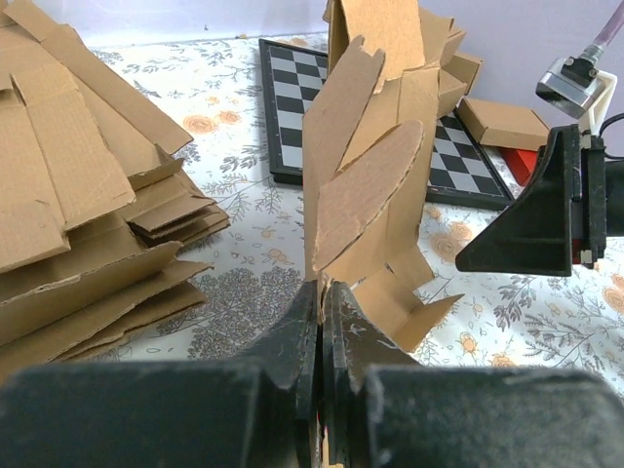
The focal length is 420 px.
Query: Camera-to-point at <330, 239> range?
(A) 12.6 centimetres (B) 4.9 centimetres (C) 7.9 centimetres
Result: (A)
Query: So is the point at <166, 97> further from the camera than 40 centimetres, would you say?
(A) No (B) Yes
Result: (B)
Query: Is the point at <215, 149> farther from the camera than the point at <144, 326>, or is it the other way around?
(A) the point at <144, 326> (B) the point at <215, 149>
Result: (B)
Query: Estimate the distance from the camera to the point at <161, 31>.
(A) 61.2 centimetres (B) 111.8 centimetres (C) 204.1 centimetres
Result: (A)
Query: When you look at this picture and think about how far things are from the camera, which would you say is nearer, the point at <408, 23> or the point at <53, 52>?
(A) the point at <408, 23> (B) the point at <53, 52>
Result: (A)
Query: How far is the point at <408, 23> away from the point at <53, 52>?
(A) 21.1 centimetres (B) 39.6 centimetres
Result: (B)
